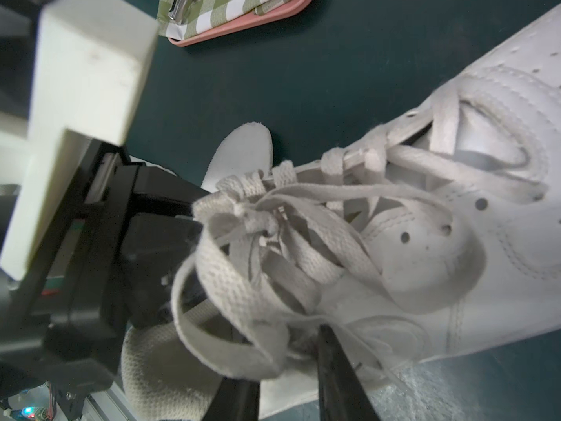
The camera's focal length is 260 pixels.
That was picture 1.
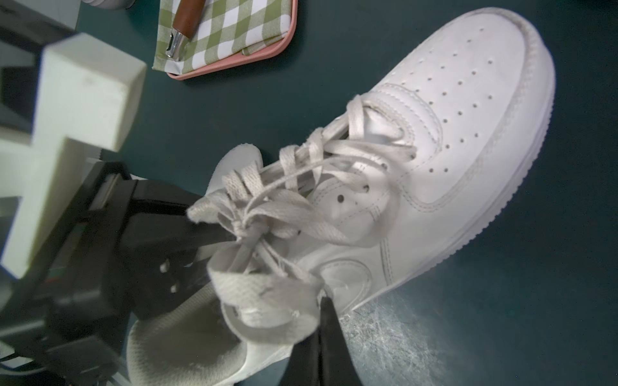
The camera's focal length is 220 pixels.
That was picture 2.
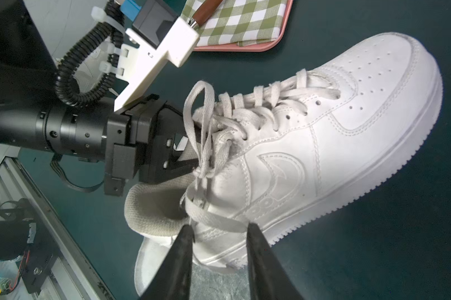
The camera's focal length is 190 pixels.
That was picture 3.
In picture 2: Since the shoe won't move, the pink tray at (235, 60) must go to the right in the image to meet it.
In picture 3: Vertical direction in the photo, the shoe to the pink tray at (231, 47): up.
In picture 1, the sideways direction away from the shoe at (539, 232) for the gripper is left.
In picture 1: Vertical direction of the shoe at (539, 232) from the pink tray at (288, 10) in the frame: down
